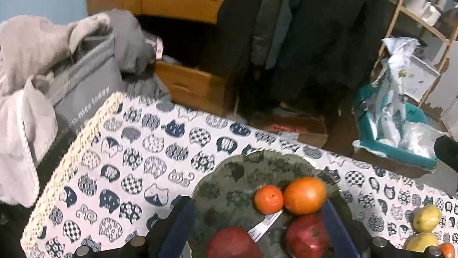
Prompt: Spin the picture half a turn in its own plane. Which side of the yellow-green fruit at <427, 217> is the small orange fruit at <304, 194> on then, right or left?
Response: right

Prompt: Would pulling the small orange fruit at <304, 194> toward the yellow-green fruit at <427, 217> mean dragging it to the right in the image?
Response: yes

